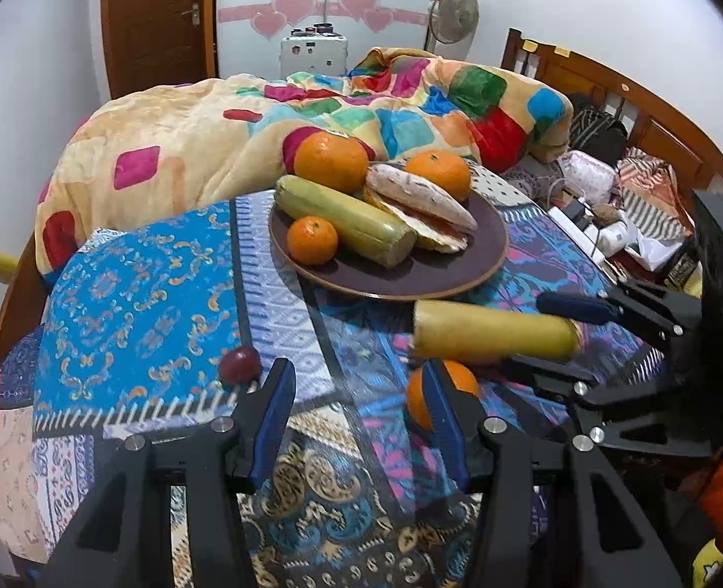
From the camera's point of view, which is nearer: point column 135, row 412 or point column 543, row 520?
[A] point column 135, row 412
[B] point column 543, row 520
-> B
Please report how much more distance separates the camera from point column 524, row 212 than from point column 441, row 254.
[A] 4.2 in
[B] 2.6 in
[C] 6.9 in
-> B
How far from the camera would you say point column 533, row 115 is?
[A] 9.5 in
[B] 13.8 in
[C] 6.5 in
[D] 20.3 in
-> D
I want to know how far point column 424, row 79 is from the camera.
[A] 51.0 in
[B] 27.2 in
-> B
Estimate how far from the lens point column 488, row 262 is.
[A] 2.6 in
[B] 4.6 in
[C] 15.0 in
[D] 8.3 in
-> D
